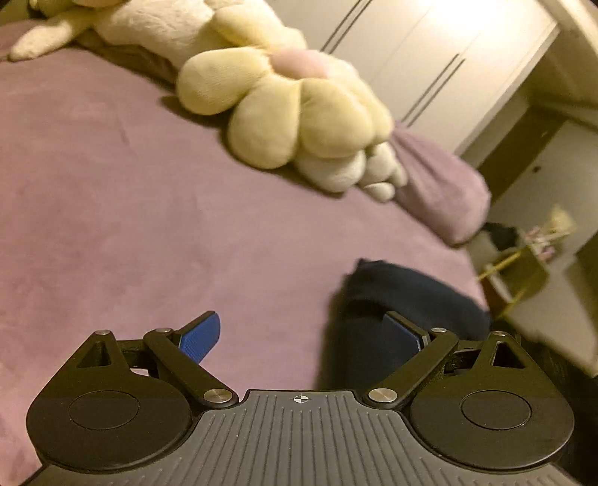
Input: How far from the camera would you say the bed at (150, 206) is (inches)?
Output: 12.8 inches
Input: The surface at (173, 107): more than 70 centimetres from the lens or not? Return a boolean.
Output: false
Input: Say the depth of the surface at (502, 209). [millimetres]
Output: 2367 millimetres
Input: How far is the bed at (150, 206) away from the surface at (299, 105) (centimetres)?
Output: 34.7 centimetres
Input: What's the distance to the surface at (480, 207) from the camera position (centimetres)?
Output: 78.6 centimetres
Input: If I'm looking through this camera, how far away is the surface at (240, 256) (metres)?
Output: 0.353 metres
